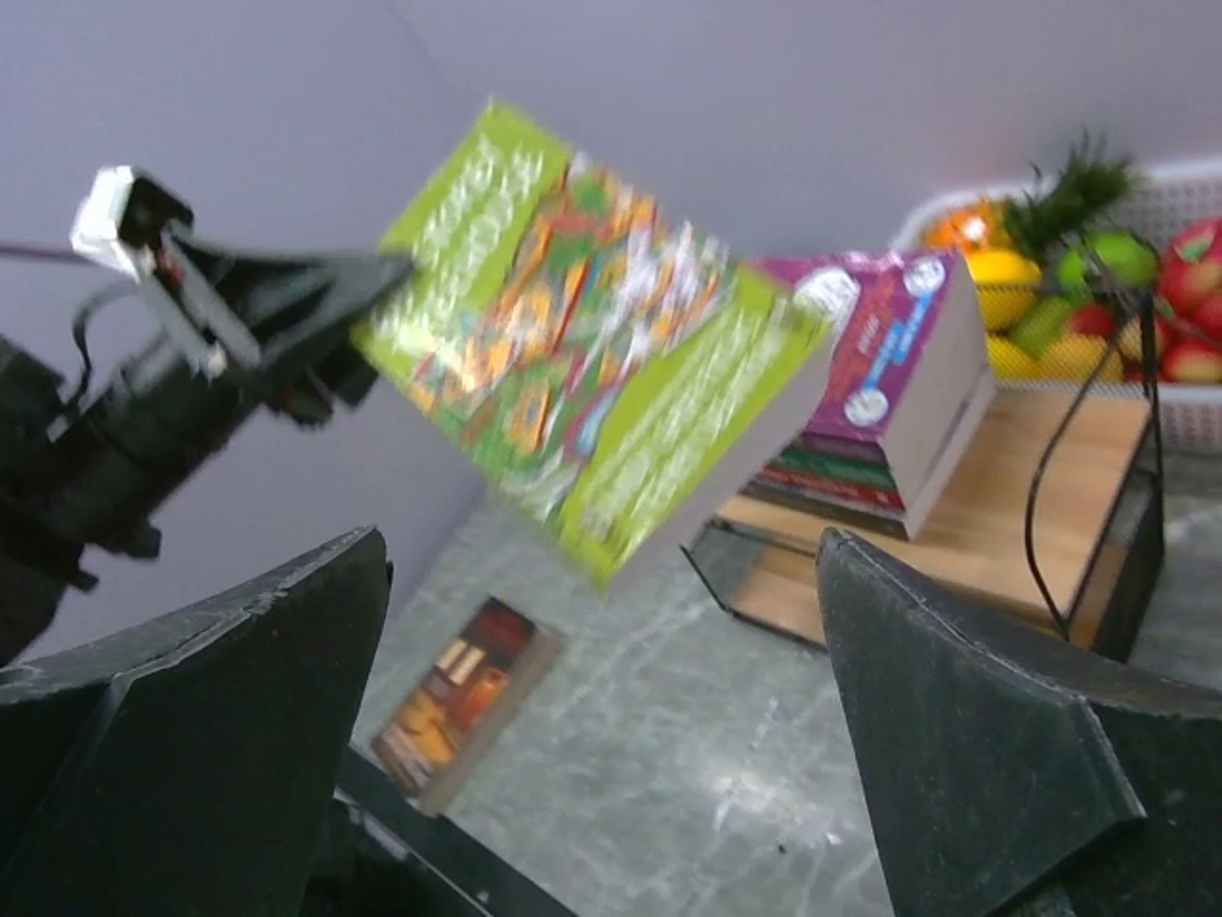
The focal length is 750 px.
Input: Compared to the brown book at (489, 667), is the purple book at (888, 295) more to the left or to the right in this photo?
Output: right
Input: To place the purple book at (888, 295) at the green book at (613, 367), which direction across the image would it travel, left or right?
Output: left
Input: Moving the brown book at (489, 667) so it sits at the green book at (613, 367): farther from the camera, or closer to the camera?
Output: closer
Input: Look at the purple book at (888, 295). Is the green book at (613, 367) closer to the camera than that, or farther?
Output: closer
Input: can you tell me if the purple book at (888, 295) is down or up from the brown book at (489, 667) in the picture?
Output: up
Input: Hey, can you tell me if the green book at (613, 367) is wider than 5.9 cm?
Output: Yes
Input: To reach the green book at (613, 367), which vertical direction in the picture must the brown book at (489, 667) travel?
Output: up
